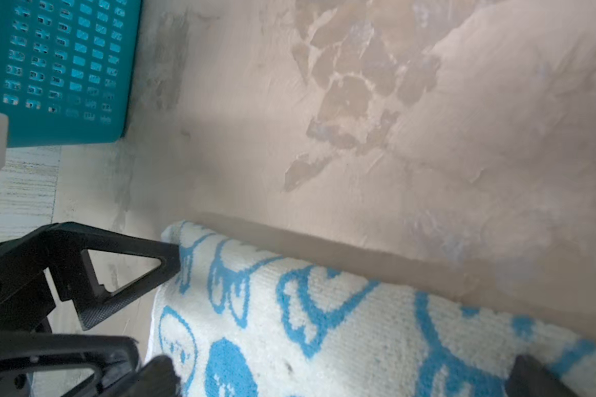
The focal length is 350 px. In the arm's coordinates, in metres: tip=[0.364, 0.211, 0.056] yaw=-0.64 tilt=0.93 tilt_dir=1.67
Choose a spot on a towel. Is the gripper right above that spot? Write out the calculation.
Towel: at (336, 332)
Spot straight below the gripper: (396, 355)
Error right in the picture ≈ -0.025 m
Error up in the picture ≈ 0.004 m
Picture right, in the arm's axes = (cos(yaw), sin(yaw)) = (cos(-0.64), sin(-0.64)) = (0.802, -0.597)
Picture up, in the arm's axes = (-sin(yaw), cos(yaw)) = (0.597, 0.802)
Move = error right × picture right + error up × picture up = -0.025 × (0.802, -0.597) + 0.004 × (0.597, 0.802) = (-0.018, 0.018) m
New position = tip + move = (0.364, 0.211) + (-0.018, 0.018) = (0.346, 0.229) m
Distance to move = √((-0.018)² + 0.018²) = 0.025 m
Lined up (within 0.02 m)? 0.025 ≥ 0.02, so no
